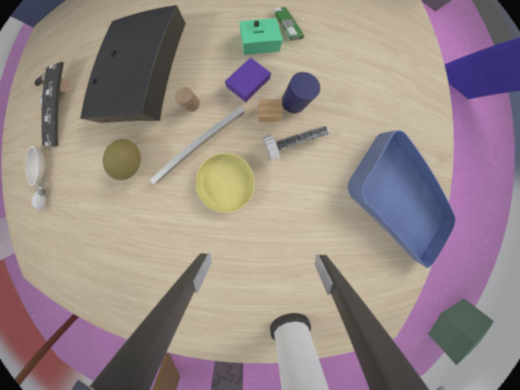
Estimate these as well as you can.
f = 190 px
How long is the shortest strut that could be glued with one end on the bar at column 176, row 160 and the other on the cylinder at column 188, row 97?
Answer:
1.7 inches
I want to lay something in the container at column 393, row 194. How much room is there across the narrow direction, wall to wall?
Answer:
5.6 inches
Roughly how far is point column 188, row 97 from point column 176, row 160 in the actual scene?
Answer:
3.8 inches
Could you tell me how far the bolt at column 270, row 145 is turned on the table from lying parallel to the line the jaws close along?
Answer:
20 deg
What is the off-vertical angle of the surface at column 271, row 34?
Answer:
90 deg
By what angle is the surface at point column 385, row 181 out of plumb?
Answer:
90 deg
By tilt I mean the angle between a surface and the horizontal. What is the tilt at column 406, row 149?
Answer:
89 deg
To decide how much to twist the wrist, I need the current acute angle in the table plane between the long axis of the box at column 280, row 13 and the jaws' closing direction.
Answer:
68 deg
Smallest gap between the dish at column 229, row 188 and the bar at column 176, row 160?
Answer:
1.0 inches
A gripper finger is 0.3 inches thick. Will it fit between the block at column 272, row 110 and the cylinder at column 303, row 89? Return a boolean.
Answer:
False
